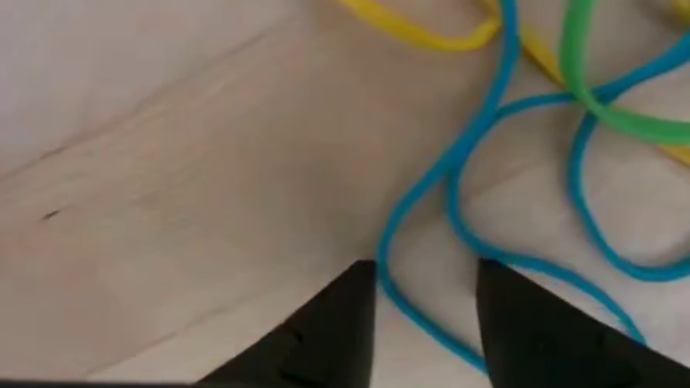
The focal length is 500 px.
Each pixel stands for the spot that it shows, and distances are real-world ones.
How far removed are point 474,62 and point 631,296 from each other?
61mm

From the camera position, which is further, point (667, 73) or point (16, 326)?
point (16, 326)

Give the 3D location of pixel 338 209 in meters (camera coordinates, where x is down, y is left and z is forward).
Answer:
(0.003, 0.001, 0.100)

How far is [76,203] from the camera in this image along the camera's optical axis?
102mm

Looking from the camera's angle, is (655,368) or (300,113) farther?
(300,113)

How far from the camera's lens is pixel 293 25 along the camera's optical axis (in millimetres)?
89

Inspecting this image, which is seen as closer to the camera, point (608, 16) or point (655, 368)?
point (655, 368)

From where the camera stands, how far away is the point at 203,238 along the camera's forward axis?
0.10 meters

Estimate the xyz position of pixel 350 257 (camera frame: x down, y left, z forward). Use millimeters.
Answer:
(13, -1, 103)

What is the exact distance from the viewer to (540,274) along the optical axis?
0.335 feet

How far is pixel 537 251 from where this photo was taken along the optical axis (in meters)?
0.10

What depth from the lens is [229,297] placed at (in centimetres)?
10.7

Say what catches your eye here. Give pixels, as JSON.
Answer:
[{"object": "blue band", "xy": [384, 266]}]

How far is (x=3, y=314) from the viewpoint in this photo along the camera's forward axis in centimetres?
11.1

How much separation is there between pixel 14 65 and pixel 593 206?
11.3 cm

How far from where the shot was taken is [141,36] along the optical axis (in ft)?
0.30

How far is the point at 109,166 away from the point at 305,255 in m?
0.04
